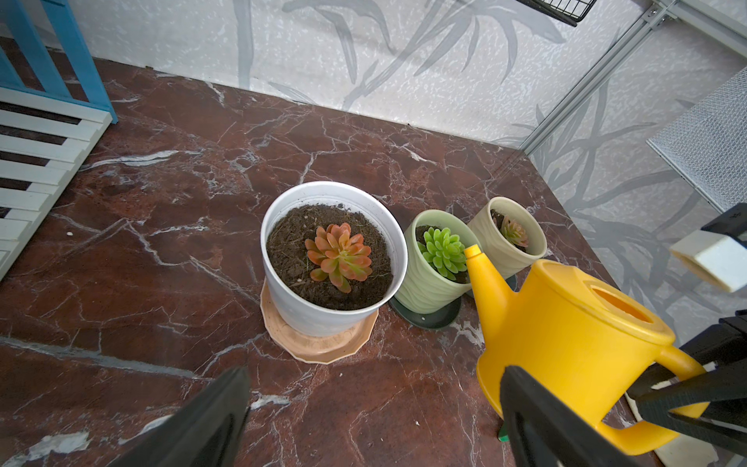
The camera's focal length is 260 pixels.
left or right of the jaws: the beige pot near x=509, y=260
Right
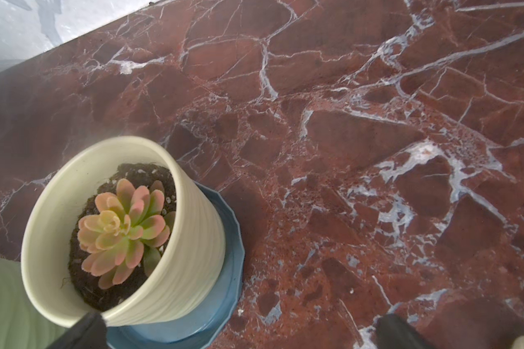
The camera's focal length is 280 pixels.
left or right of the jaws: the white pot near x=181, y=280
Left
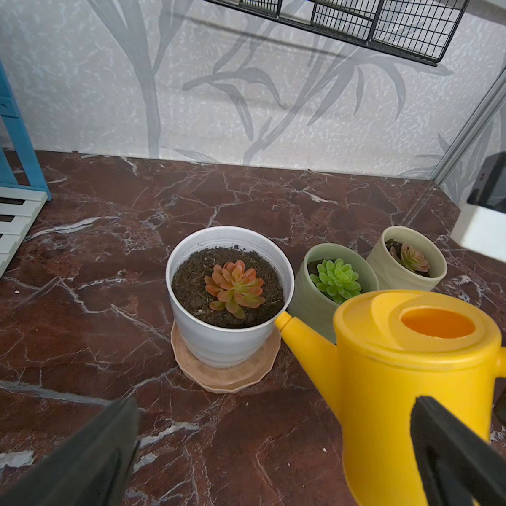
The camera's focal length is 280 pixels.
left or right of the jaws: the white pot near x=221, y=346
Left
